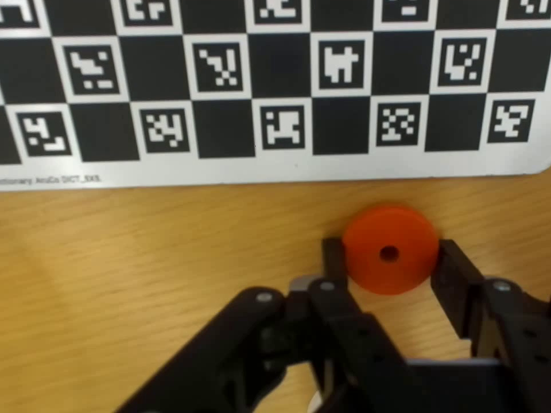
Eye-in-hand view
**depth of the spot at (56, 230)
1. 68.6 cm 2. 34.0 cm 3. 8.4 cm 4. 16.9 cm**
4. 16.9 cm

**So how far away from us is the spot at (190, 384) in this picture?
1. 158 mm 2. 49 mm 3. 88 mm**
3. 88 mm

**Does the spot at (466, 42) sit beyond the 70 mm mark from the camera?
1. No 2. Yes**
2. Yes

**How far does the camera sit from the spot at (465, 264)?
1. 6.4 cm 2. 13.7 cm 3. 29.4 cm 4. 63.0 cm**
2. 13.7 cm

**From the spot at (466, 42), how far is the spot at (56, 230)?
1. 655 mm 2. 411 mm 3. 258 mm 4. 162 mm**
4. 162 mm

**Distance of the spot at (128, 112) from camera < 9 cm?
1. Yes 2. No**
2. No

